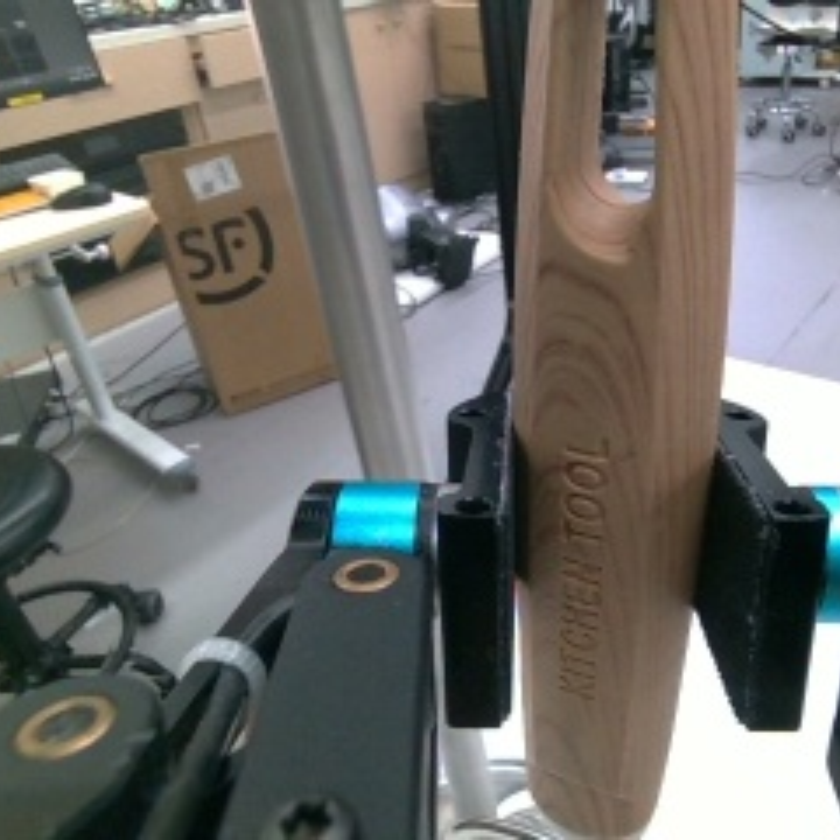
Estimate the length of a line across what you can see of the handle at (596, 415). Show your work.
Actual size ~ 2.4 cm
Endpoints: (515, 412), (714, 420)
Size in pixels = sqrt((714 - 515)**2 + (420 - 412)**2) = 199 px
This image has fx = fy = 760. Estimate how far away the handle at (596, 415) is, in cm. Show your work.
Distance from the camera = focal length * actual size / size in pixels = 760 * 2.4 / 199 = 9.2 cm
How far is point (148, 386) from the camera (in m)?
2.124
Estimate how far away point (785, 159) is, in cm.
350.8
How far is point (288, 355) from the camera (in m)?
1.973
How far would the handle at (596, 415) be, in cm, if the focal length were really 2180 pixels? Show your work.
Distance from the camera = focal length * actual size / size in pixels = 2180 * 2.4 / 199 = 26.3 cm
